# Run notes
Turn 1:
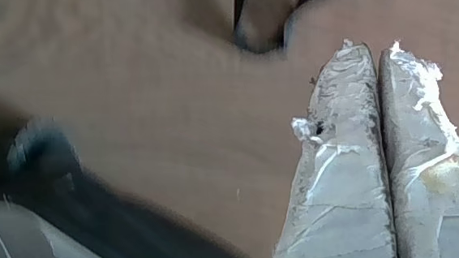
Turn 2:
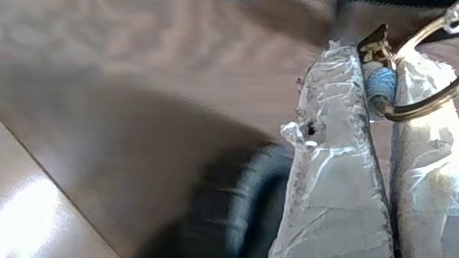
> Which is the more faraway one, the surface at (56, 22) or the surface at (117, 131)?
The surface at (117, 131)
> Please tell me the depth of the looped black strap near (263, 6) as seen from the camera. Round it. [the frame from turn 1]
0.56 m
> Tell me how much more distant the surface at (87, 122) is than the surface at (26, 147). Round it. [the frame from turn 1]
0.08 m
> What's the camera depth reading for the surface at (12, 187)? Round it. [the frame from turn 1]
0.39 m
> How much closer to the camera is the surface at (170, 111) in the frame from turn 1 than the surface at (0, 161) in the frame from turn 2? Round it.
0.20 m
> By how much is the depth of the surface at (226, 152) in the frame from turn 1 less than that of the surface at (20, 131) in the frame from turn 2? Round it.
0.11 m
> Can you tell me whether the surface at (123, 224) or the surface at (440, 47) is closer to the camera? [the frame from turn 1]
The surface at (123, 224)
